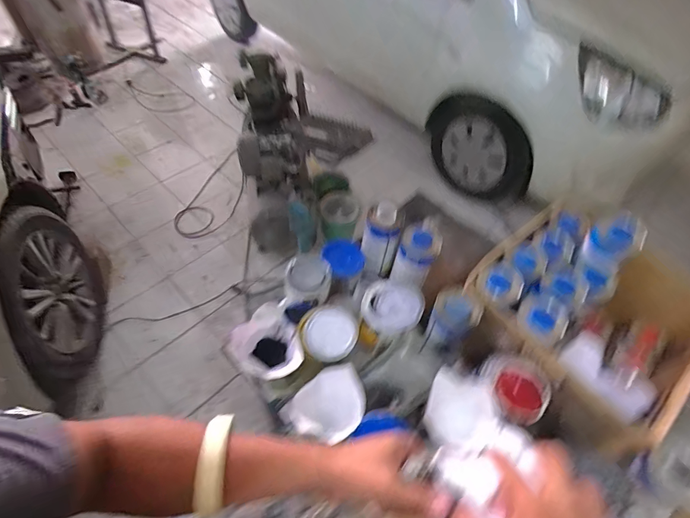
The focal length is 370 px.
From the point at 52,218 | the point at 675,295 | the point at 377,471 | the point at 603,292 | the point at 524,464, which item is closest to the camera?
the point at 524,464

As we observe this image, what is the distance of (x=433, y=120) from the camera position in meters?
2.319

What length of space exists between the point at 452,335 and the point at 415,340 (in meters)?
0.136

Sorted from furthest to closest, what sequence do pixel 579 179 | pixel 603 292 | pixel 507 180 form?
pixel 507 180, pixel 579 179, pixel 603 292

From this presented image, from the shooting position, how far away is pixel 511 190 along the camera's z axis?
2088mm

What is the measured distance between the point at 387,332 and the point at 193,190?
200.4cm

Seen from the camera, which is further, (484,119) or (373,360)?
(484,119)

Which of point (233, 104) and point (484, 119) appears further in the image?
point (233, 104)

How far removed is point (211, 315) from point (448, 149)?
5.531 feet

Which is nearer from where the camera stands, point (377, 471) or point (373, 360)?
point (377, 471)

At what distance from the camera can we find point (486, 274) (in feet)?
2.416

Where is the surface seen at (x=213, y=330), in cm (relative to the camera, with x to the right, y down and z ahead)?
(-58.8, 32.0, 164.4)

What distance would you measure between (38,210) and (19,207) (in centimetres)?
6.3

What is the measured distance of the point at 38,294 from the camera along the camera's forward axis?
1219 mm

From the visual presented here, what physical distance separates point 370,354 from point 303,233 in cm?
55.0

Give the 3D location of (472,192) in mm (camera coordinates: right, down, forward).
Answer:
(802, -419, 2303)

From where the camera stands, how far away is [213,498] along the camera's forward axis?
364 millimetres

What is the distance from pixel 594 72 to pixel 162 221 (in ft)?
7.368

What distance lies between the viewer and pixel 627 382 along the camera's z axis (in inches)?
28.68

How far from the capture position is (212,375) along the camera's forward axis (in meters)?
1.540

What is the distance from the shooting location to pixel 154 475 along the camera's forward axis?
34.3 centimetres

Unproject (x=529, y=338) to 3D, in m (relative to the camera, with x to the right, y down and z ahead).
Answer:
(0.336, 0.145, 0.670)

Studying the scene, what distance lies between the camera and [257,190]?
1638 mm
